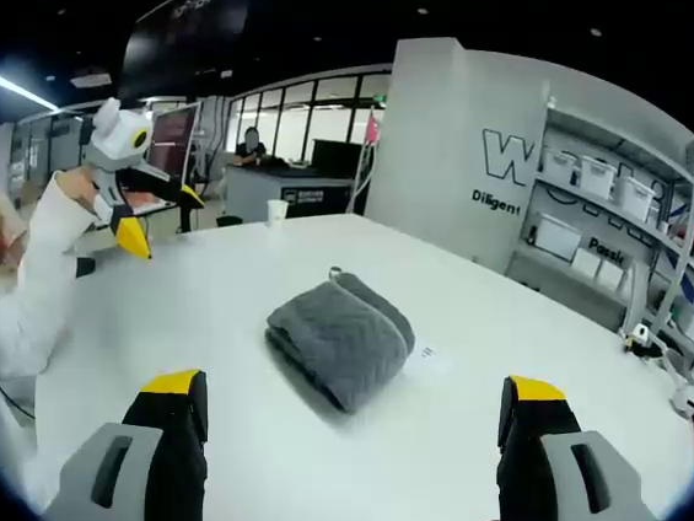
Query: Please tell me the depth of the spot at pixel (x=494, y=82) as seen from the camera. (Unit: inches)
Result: 71
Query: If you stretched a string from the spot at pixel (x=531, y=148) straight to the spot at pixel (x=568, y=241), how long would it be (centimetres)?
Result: 94
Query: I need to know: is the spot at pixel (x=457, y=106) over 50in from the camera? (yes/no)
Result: Yes.
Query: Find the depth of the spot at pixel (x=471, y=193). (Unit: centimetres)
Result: 230
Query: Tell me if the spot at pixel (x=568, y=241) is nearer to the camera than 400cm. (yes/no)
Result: Yes.
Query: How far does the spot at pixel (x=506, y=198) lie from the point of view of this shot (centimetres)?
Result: 207
